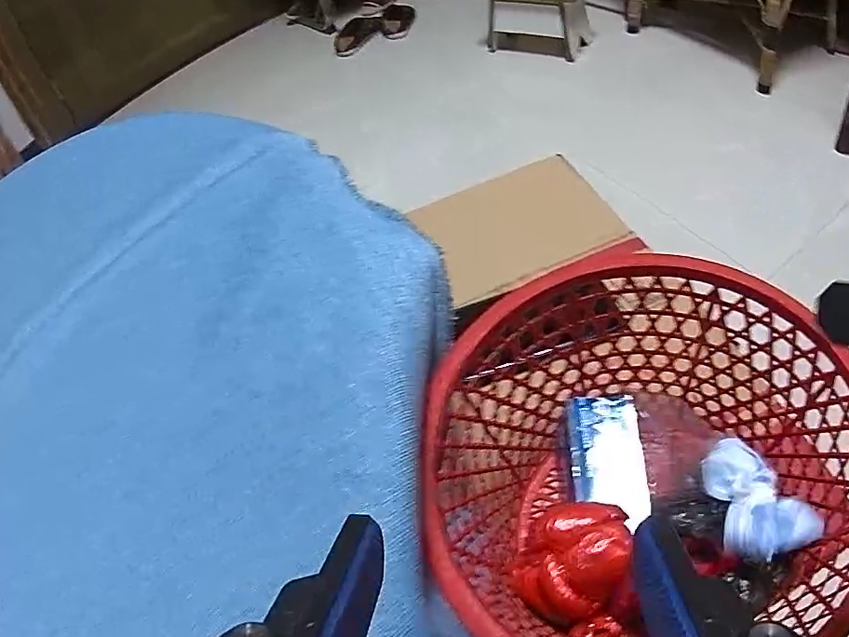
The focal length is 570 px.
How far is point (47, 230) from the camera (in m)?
0.350
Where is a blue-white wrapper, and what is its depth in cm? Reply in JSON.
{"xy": [603, 456], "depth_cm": 33.5}
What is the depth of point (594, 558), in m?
0.273
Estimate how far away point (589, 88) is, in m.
1.385
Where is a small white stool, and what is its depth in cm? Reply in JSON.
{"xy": [538, 9], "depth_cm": 138.1}
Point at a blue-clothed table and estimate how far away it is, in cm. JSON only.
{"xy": [133, 396], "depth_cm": 24.5}
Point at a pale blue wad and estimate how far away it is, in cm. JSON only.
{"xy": [752, 508], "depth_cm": 27.2}
